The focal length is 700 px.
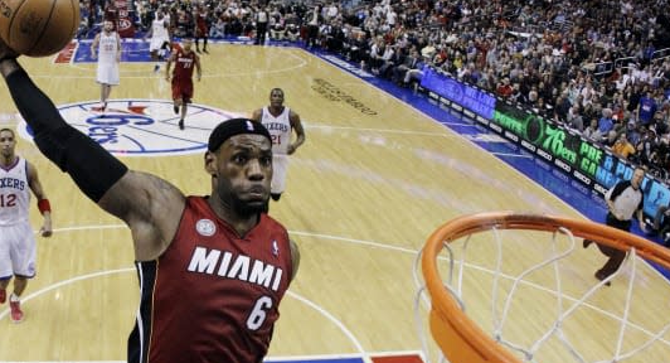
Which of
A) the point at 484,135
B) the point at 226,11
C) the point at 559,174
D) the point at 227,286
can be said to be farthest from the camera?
the point at 226,11

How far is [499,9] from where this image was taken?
26827mm

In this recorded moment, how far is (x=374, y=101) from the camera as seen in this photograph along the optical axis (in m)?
17.1

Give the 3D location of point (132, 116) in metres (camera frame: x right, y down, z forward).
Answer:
(-3.96, -1.27, 13.66)

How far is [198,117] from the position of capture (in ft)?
45.6

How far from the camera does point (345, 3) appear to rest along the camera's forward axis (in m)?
31.2

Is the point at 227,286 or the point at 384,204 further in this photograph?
the point at 384,204

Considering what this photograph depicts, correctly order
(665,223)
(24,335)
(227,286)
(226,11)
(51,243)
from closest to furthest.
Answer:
(227,286) → (24,335) → (51,243) → (665,223) → (226,11)

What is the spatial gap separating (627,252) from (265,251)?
2.34m

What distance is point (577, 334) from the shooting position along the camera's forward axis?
6.90 metres

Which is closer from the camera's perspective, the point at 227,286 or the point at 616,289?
the point at 227,286

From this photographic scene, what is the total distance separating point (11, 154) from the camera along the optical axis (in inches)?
228

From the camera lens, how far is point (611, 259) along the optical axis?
26.5 ft

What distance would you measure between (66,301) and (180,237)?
193 inches

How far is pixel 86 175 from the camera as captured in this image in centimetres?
200

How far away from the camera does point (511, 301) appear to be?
7413 mm

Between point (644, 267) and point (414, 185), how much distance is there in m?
3.53

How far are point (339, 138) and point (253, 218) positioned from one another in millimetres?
10979

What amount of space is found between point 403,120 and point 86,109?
6.67 metres

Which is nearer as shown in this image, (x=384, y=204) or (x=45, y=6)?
(x=45, y=6)

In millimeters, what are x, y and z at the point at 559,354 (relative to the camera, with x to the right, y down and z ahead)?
(2049, 1579, 6444)

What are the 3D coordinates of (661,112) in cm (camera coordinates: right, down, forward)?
(632, -133, 1374)

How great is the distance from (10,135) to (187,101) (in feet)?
23.3
